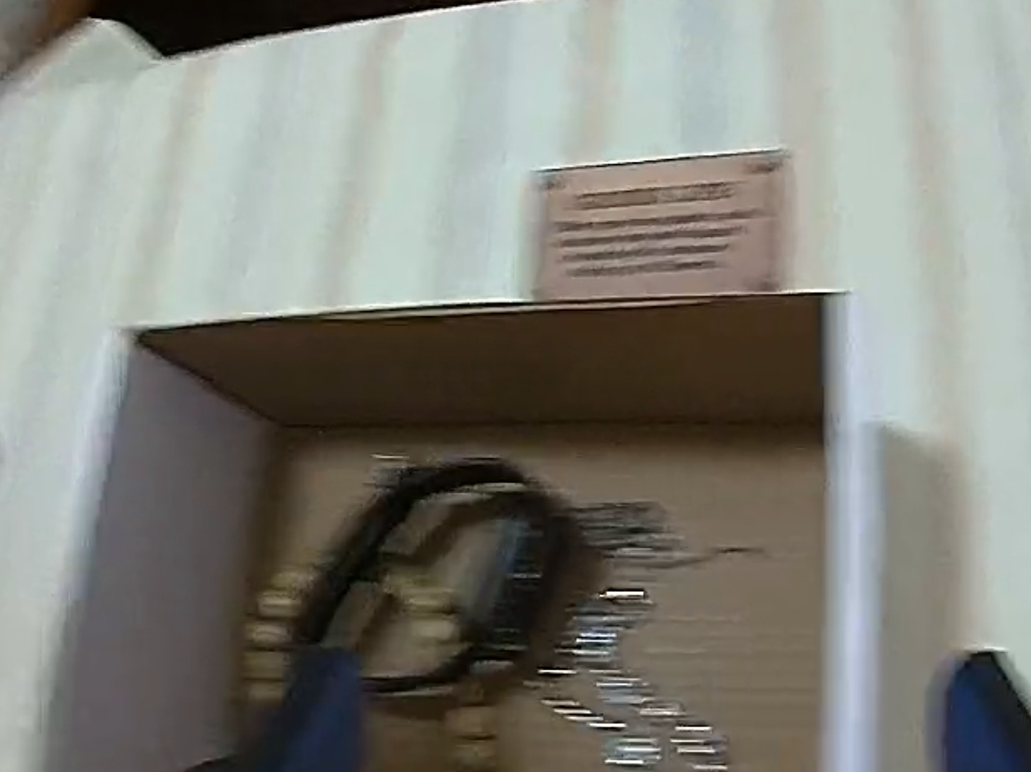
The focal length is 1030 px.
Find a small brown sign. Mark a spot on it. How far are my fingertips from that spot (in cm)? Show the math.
Where the fingertips would meet: at (659, 682), depth ≈ 12.9 cm
Small brown sign: at (634, 224), depth ≈ 29.3 cm
Ahead = object depth - fingertip depth = 29.3 - 12.9 = 16.4 cm
Right of the fingertips ≈ -0.6 cm
Down from the fingertips ≈ -8.6 cm
Total distance = sqrt(ahead^2 + right^2 + down^2) = sqrt(16.4^2 + (-0.6)^2 + (-8.6)^2) = 18.5 cm
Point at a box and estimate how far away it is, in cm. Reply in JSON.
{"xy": [243, 443], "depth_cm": 27.9}
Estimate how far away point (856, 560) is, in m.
0.177
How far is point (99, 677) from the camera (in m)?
0.217
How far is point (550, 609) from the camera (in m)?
0.250
